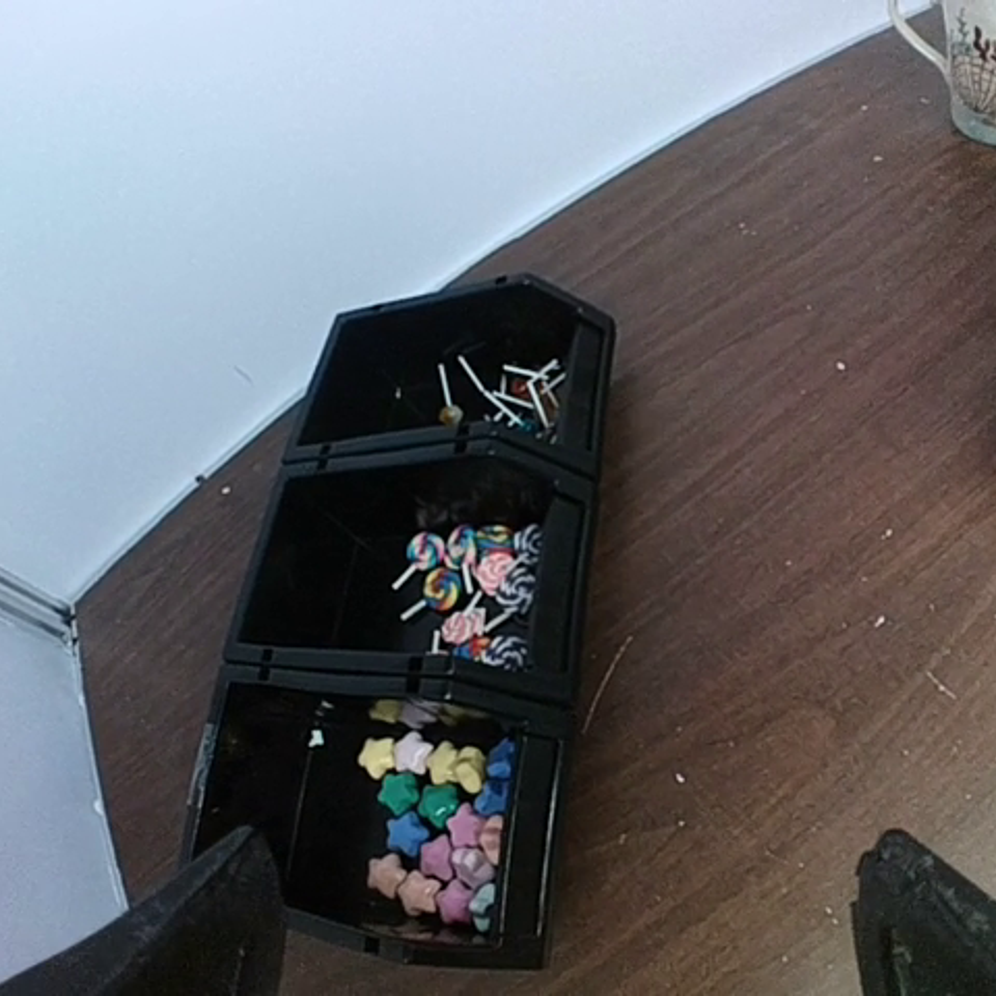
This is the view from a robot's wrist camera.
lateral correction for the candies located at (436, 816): left
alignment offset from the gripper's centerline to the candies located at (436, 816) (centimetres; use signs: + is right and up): (-6.6, -18.2)
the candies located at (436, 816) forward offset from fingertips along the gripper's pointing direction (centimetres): 17.0
